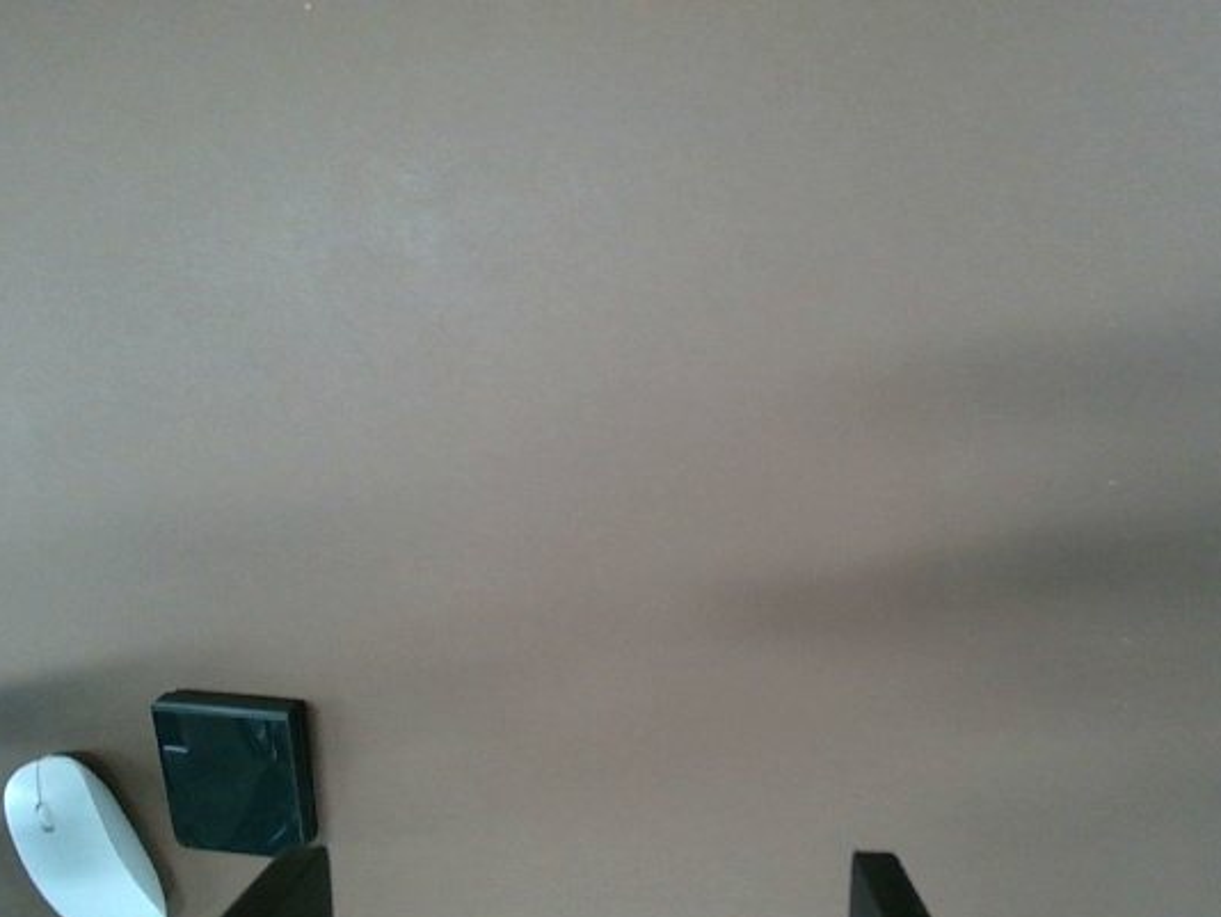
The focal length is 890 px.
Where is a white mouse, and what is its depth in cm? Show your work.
Pixel: (85, 858)
Endpoints: (32, 881), (130, 825)
Size in the image = sqrt((130 - 32)^2 + (881 - 825)^2) = 113 px
Physical size: about 6.3 cm
Depth = focal length * physical size / size in the image = 890 * 6.3 / 113 = 49.6 cm
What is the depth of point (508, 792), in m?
0.435
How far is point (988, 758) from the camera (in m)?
0.396
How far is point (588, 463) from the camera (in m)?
0.381
